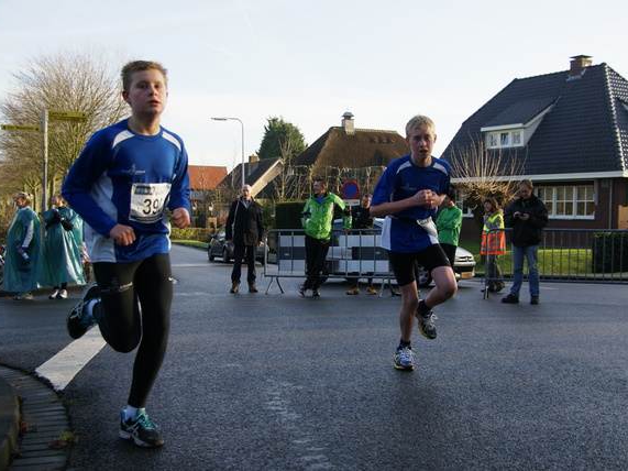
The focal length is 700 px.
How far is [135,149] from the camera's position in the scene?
386 centimetres

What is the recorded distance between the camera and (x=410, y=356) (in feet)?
18.9

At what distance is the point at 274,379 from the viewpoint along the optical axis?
5.48m

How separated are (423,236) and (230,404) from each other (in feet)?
7.01

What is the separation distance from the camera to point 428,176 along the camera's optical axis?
5768 millimetres

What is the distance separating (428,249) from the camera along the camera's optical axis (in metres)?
5.78

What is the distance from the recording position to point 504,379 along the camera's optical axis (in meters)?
5.47

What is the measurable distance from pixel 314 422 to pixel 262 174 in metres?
67.5

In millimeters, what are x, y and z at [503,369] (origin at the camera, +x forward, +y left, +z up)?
(5840, -1575, -1113)

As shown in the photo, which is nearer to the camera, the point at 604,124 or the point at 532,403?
the point at 532,403

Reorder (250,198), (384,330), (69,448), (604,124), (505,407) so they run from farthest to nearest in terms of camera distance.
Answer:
(604,124) → (250,198) → (384,330) → (505,407) → (69,448)

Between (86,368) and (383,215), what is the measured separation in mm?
2786

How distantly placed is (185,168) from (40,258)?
27.7ft

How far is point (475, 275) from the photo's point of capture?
1819cm

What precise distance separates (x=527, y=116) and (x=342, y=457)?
36.2 meters

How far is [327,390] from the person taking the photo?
512cm

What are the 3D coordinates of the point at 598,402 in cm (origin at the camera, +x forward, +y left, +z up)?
(477, -194, -113)

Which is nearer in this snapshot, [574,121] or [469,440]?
[469,440]

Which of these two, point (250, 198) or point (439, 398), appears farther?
point (250, 198)

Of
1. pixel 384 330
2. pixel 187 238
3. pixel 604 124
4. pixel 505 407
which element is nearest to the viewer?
pixel 505 407

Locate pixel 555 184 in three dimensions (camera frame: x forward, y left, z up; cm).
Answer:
(3535, -1220, 258)

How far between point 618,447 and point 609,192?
3159 cm

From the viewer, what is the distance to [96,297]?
14.0 feet
